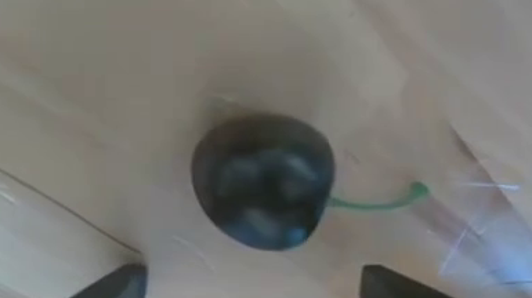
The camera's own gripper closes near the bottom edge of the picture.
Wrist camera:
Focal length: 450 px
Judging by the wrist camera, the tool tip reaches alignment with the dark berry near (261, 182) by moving up.
